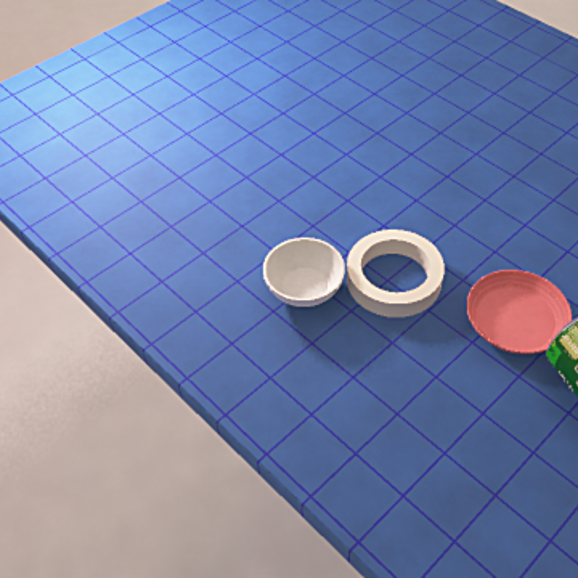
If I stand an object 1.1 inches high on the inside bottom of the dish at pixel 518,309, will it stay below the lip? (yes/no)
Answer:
no
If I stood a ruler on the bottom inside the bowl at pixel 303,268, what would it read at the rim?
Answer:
1.2 inches
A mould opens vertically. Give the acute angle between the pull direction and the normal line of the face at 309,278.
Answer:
0°
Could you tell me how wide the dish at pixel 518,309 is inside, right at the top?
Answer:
4.2 inches
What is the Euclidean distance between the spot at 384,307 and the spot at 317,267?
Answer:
3.7 inches
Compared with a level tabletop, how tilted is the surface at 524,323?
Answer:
0°
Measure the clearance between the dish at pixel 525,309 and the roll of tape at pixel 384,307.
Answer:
1.2 inches
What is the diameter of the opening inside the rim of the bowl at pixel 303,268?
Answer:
3.2 inches
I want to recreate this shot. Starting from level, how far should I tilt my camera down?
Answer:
51°
